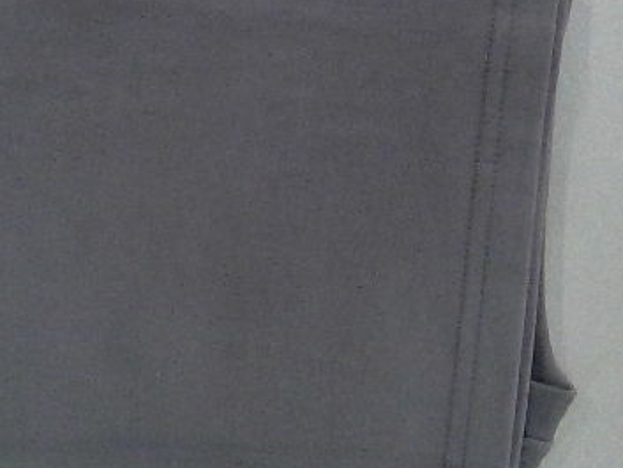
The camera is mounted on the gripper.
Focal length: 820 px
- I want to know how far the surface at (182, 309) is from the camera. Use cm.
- Roughly 28.6 centimetres.
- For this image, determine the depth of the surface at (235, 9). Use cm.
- 28.2 centimetres from the camera.
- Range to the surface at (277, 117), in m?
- The depth is 0.281 metres.
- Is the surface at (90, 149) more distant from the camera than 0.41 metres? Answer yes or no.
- No.
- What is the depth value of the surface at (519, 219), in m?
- The depth is 0.277 metres.
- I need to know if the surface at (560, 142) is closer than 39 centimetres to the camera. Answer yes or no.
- Yes.
